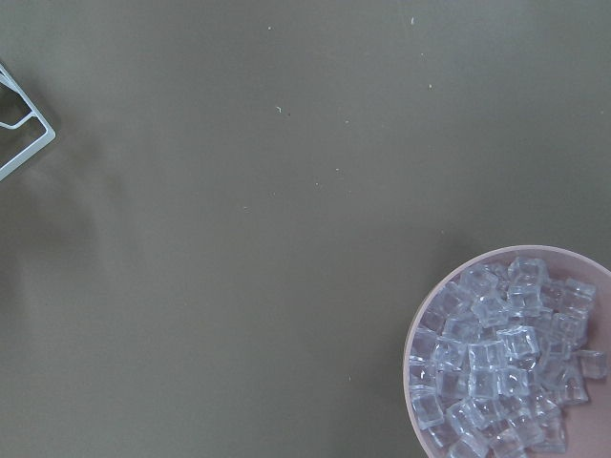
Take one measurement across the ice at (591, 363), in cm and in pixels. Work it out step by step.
True span ≈ 2.3 cm
Opposite edges: (591, 350), (591, 378)
Span in pixels = 378 − 350 = 28 px
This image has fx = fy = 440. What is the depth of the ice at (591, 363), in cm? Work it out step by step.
Depth = focal length × true span ÷ span in pixels = 440 × 2.3 ÷ 28 = 36.1 cm
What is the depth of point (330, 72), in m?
0.45
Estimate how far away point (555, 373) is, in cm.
37.2
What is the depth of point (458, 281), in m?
0.37
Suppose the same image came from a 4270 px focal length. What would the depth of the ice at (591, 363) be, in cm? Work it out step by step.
Depth = focal length × true span ÷ span in pixels = 4270 × 2.3 ÷ 28 = 350.8 cm
